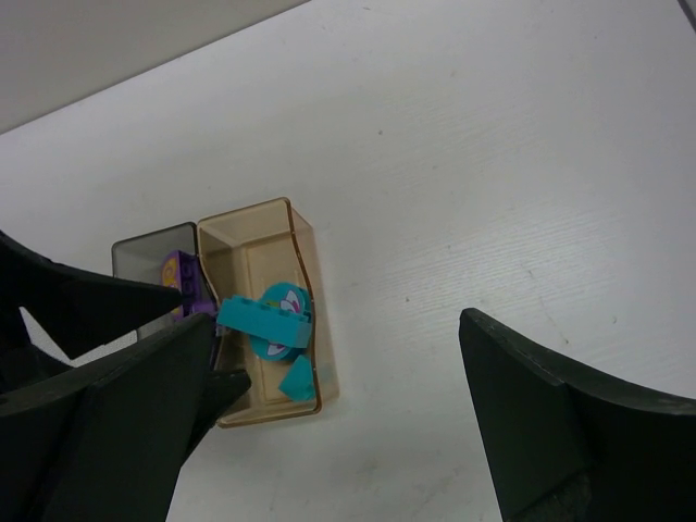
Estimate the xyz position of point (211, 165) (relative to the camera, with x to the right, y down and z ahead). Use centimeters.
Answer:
(-13.7, -9.7, 42.5)

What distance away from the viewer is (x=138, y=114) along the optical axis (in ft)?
1.505

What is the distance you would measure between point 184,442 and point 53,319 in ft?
0.592

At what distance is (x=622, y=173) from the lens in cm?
33.7

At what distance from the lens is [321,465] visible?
345mm

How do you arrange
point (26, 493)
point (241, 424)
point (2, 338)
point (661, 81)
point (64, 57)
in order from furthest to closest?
1. point (64, 57)
2. point (661, 81)
3. point (241, 424)
4. point (2, 338)
5. point (26, 493)

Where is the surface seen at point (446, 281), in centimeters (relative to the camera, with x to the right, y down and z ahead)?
(7.9, 1.4, 35.2)

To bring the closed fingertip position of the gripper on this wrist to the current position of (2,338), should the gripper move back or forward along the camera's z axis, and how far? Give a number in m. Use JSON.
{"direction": "forward", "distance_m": 0.045}

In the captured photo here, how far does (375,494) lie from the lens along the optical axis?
1.089ft

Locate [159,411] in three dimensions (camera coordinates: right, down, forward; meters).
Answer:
(-0.048, 0.037, 0.108)

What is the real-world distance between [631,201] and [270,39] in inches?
14.49

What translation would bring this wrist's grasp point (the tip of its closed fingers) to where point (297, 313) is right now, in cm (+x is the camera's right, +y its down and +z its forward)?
(-3.4, 1.7, 16.8)

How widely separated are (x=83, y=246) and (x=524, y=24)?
479 mm

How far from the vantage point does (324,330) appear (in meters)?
0.367

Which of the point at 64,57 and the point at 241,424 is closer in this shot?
the point at 241,424

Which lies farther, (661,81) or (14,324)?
(661,81)

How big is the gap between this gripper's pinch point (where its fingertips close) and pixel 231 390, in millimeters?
113

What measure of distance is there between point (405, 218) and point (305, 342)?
13.5 centimetres

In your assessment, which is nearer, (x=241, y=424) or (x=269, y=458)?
(x=241, y=424)

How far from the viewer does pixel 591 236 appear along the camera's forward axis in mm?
333

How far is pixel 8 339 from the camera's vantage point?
0.198 meters

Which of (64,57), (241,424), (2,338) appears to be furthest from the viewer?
(64,57)

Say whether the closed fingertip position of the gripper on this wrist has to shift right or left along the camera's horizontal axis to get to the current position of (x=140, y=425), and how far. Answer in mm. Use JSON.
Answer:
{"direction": "left", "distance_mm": 43}

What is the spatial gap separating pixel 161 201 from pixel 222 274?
12.1 centimetres

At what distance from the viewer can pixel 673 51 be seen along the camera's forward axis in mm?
347

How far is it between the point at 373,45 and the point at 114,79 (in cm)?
29.0

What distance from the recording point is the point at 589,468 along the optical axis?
6.8 centimetres
